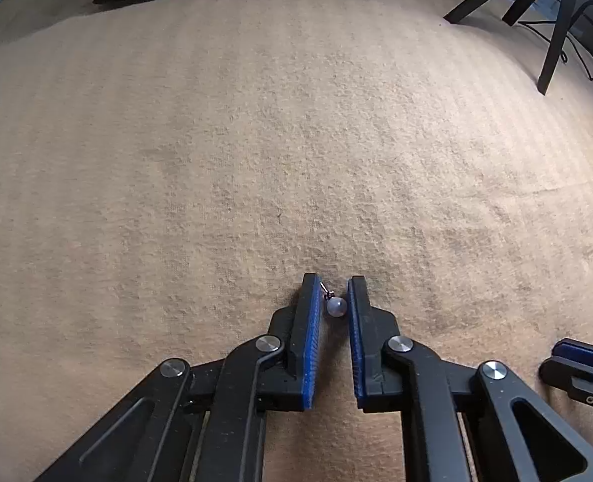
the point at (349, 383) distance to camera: 4.4 inches
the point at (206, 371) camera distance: 3.0 inches
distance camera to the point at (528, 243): 5.5 inches
